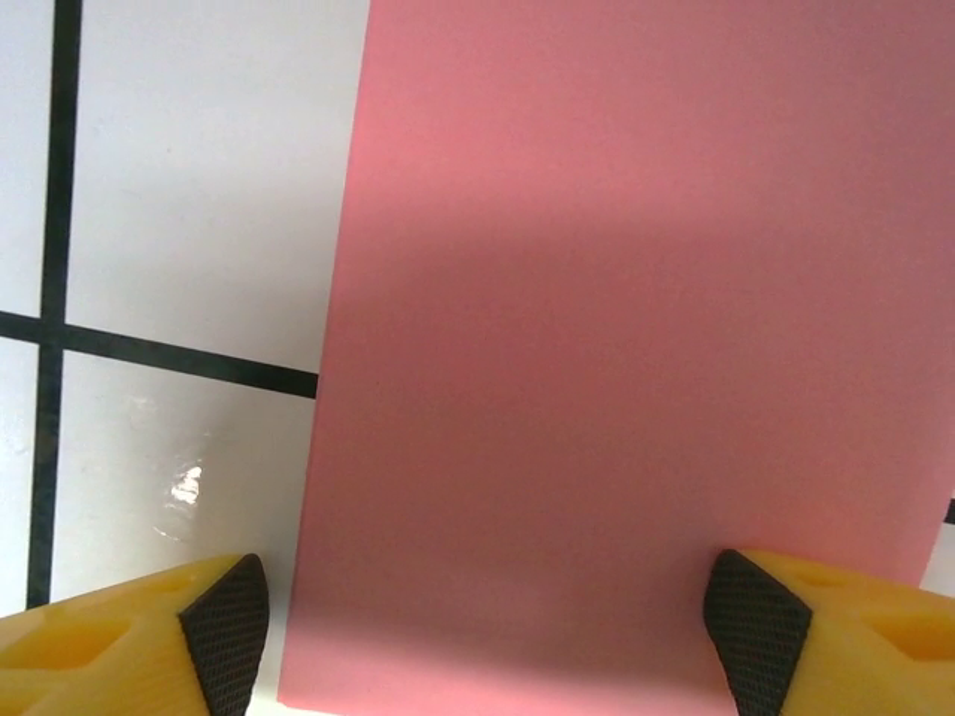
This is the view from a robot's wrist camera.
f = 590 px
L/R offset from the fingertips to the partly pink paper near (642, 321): Right 0.8 in
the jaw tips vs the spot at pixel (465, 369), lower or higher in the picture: Lower
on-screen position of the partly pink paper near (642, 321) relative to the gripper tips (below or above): Above
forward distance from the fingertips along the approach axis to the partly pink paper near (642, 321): 0.4 in
